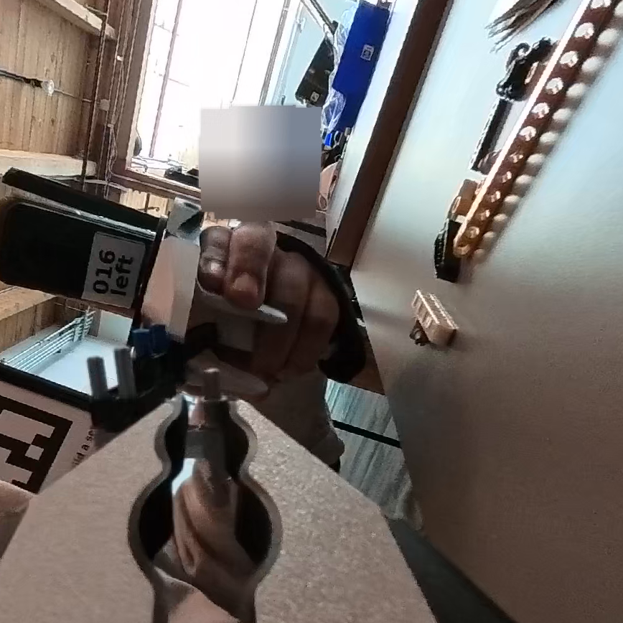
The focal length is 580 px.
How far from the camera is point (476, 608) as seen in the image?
0.248 feet

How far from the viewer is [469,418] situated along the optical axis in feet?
0.675

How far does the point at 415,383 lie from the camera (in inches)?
11.44

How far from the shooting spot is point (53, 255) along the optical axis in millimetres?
304

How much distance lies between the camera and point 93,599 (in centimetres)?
6.7

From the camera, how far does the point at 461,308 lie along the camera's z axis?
0.265 m

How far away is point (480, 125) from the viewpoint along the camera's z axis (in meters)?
0.368

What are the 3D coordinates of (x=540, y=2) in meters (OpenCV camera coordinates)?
(0.095, -0.129, 0.328)

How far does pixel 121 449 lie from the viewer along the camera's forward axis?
102mm

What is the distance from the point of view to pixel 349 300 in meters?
0.327
